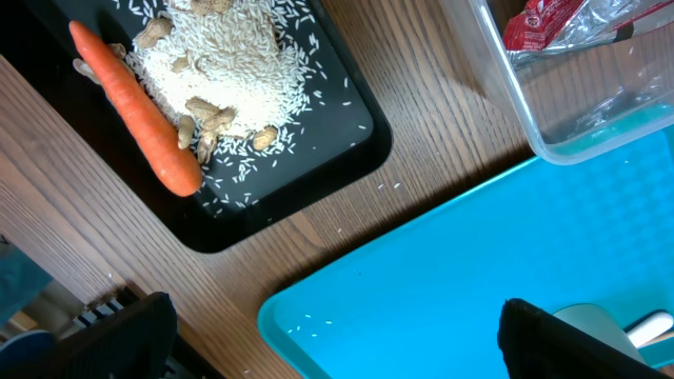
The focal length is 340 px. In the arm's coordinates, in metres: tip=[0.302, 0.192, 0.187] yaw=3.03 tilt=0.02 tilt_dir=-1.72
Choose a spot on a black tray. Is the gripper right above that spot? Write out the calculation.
Black tray: pixel (340, 151)
Spot straight below the gripper: (337, 128)
Error right in the image ≈ 0.003 m
Error up in the image ≈ -0.018 m
Image right, in the arm's axes = (cos(yaw), sin(yaw)) = (cos(3.03), sin(3.03)) = (-0.994, 0.111)
Image up, in the arm's axes = (-sin(yaw), cos(yaw)) = (-0.111, -0.994)
Move = error right × image right + error up × image up = 0.003 × (-0.994, 0.111) + (-0.018) × (-0.111, -0.994) = (-0.001, 0.018) m
New position = tip + move = (0.302, 0.192) + (-0.001, 0.018) = (0.301, 0.210) m
Length of the move = √((-0.001)² + 0.018²) = 0.018 m
Lined up (within 0.02 m)? 0.018 < 0.02, so yes
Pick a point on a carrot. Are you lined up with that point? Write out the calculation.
Carrot: pixel (174, 164)
Spot straight below the gripper: (337, 128)
Error right in the image ≈ -0.122 m
Error up in the image ≈ -0.022 m
Image right, in the arm's axes = (cos(yaw), sin(yaw)) = (cos(3.03), sin(3.03)) = (-0.994, 0.111)
Image up, in the arm's axes = (-sin(yaw), cos(yaw)) = (-0.111, -0.994)
Move = error right × image right + error up × image up = -0.122 × (-0.994, 0.111) + (-0.022) × (-0.111, -0.994) = (0.124, 0.008) m
New position = tip + move = (0.302, 0.192) + (0.124, 0.008) = (0.426, 0.200) m
Length of the move = √(0.124² + 0.008²) = 0.124 m
Lined up (within 0.02 m)? 0.124 ≥ 0.02, so no
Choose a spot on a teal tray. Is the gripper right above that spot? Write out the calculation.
Teal tray: pixel (553, 237)
Spot straight below the gripper: (337, 128)
Error right in the image ≈ 0.199 m
Error up in the image ≈ -0.097 m
Image right, in the arm's axes = (cos(yaw), sin(yaw)) = (cos(3.03), sin(3.03)) = (-0.994, 0.111)
Image up, in the arm's axes = (-sin(yaw), cos(yaw)) = (-0.111, -0.994)
Move = error right × image right + error up × image up = 0.199 × (-0.994, 0.111) + (-0.097) × (-0.111, -0.994) = (-0.187, 0.119) m
New position = tip + move = (0.302, 0.192) + (-0.187, 0.119) = (0.115, 0.311) m
Length of the move = √((-0.187)² + 0.119²) = 0.222 m
Lined up (within 0.02 m)? 0.222 ≥ 0.02, so no
